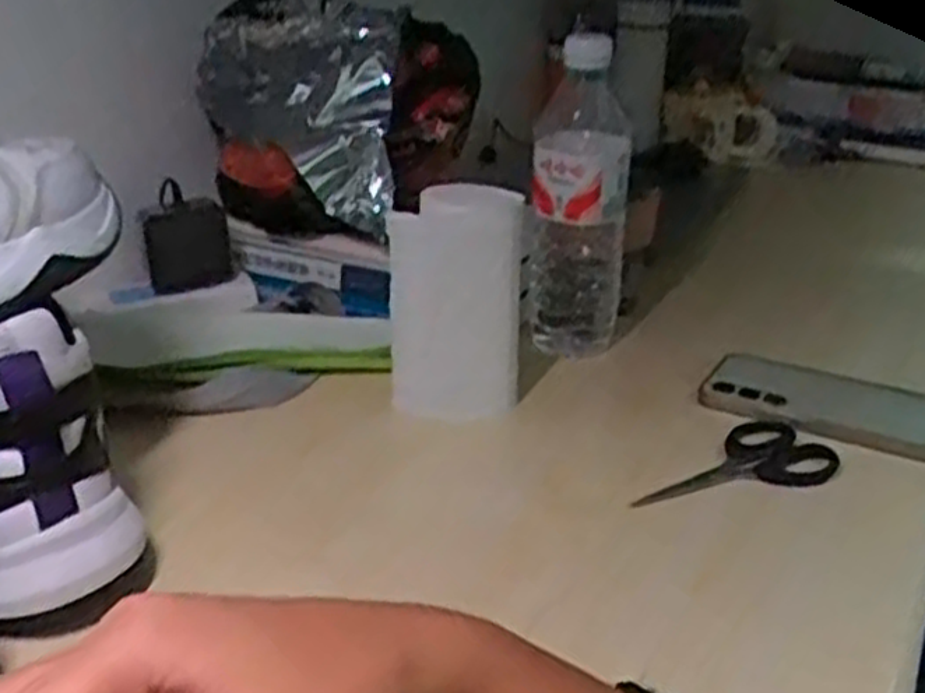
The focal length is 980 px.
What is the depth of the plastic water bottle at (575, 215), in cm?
69.2
